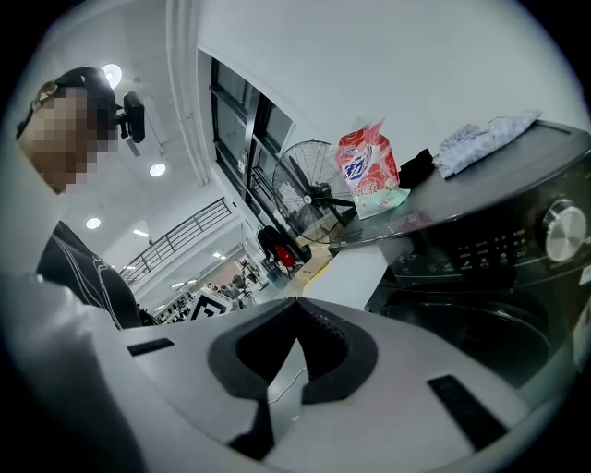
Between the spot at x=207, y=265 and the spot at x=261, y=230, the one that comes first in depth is the spot at x=261, y=230.
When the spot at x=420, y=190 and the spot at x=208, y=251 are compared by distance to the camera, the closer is the spot at x=420, y=190.
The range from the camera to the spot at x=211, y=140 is 3.5 m.
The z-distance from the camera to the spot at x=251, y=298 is 4.3 m.
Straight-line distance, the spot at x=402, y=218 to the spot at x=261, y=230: 3.4 m.
